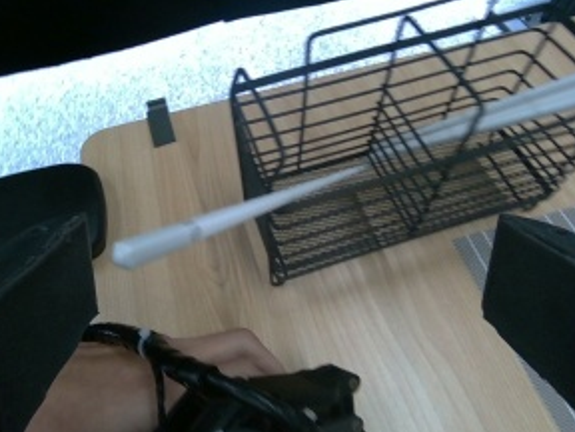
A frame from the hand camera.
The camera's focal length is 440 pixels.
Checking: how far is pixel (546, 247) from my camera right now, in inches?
Roughly 3.1 in.
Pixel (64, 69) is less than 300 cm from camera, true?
yes
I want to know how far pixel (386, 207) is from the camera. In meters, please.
About 0.344 m.
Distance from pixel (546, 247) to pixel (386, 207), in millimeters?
It's about 268 mm.
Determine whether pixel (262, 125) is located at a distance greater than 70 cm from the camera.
no
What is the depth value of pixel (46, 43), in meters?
1.009 m, roughly.
